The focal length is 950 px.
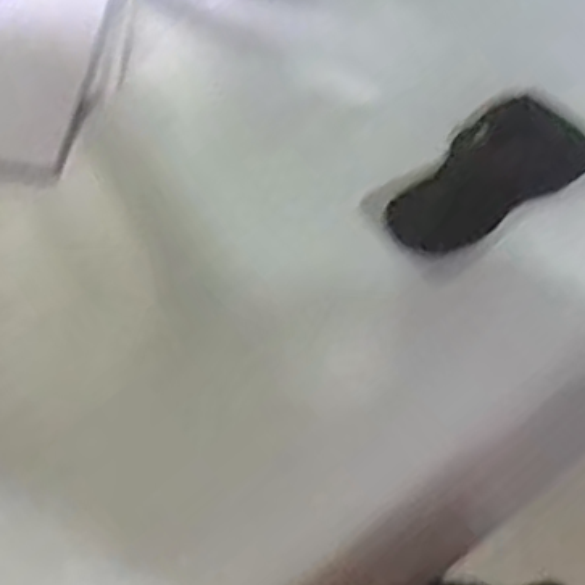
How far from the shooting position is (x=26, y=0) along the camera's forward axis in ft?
1.728

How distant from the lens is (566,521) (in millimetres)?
1281

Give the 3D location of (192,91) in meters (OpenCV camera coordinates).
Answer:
(-0.054, -0.110, 0.512)

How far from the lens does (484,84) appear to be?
53.4cm

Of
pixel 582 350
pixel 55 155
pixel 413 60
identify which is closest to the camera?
pixel 582 350

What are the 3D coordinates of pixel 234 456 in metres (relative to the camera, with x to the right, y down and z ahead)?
(-0.027, 0.075, 0.442)

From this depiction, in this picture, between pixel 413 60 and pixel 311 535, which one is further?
pixel 413 60

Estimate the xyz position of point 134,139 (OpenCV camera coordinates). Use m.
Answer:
(-0.082, -0.080, 0.492)

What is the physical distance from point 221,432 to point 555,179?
0.678 feet

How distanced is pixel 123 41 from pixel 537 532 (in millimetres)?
991

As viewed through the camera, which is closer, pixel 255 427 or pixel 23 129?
pixel 255 427

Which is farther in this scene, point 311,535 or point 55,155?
point 55,155

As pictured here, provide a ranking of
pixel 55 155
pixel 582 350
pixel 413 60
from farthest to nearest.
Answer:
pixel 413 60 → pixel 55 155 → pixel 582 350

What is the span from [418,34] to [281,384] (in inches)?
9.10

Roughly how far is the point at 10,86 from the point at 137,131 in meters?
0.073

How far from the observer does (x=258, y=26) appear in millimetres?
532

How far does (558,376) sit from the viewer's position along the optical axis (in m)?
0.426

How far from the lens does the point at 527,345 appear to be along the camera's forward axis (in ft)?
1.409

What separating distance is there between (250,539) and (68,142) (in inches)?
8.60

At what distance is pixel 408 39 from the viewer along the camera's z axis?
1.763 ft

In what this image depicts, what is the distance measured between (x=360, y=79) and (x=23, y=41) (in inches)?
7.29

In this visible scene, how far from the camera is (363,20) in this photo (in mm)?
529

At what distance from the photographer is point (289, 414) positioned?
1.455ft
